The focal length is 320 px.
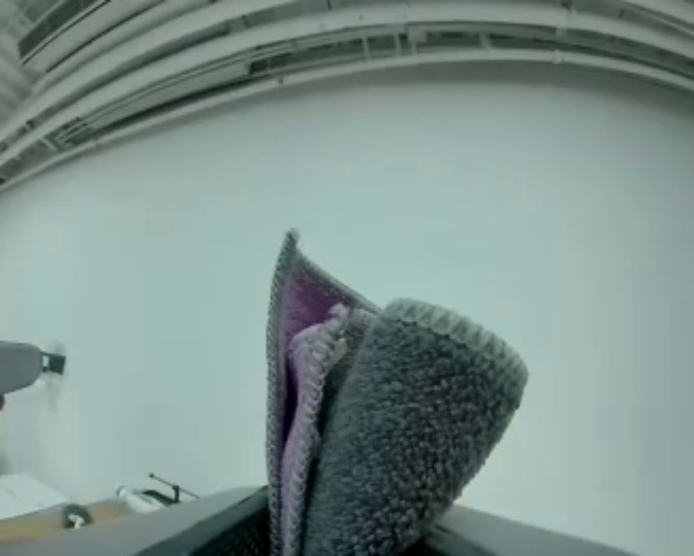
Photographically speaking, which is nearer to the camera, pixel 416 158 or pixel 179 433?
pixel 179 433

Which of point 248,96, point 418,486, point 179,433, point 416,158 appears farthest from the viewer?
point 248,96

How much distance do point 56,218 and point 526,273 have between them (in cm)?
262.9

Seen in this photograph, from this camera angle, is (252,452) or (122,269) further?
(122,269)

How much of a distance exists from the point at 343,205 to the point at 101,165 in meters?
1.707

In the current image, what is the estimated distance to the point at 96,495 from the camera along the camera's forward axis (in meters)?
0.976

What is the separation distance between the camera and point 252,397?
1.029 m

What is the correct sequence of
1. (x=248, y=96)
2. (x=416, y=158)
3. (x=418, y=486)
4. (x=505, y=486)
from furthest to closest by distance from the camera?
1. (x=248, y=96)
2. (x=416, y=158)
3. (x=505, y=486)
4. (x=418, y=486)

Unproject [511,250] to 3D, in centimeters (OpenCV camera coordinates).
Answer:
(56.7, -10.6, 106.5)

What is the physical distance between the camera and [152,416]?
106.5 cm

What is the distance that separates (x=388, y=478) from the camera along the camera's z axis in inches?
2.36

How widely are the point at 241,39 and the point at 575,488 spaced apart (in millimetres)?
2098

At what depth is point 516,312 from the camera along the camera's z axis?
0.981 meters

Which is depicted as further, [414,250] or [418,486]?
[414,250]

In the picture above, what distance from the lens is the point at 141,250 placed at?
1.387 m

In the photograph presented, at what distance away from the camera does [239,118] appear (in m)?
1.577

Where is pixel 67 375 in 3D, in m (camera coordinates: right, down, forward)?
(-1.409, 0.448, 1.221)

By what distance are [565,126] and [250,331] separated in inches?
60.77

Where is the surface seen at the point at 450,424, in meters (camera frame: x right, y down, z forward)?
(0.022, 0.030, 0.062)

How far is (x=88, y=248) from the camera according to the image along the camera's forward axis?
1.488 m

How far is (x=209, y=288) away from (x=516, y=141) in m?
1.379

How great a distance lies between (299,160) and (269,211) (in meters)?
0.275

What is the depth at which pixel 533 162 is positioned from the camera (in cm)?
118.1
